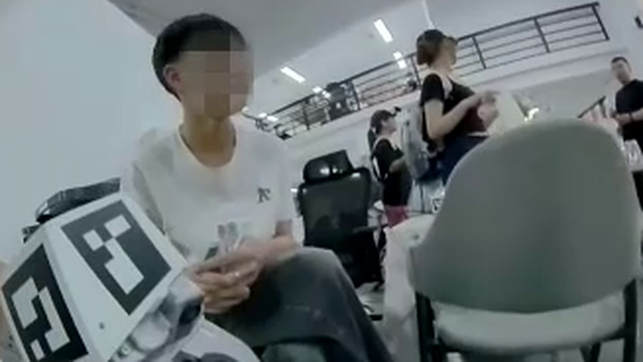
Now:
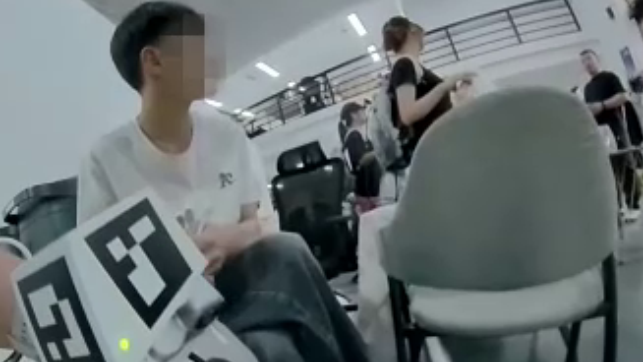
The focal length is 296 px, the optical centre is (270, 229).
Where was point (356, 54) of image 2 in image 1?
[383, 60]
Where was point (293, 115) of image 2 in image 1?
[318, 120]
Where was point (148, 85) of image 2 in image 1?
[184, 96]
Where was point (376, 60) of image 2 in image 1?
[402, 67]
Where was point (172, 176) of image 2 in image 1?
[212, 188]
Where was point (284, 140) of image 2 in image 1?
[307, 145]
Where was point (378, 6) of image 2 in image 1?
[404, 13]
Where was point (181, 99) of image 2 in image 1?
[220, 115]
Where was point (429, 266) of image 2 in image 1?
[457, 286]
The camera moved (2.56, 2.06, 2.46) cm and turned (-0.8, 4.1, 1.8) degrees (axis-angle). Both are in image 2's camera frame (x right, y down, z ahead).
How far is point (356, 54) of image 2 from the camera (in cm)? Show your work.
Match in image 1: (383, 60)
Lens distortion: too large to triangulate
Depth by eye ≈ 562.1 cm
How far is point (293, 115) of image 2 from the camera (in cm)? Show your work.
Match in image 1: (318, 120)
Lens distortion: small
With the camera's turn undone = (318, 120) rotated by (0.8, -4.1, -1.8) degrees = (293, 115)
Shift in x = 293 - 293 = 0 px, too small to triangulate
Depth by eye ≈ 609.6 cm
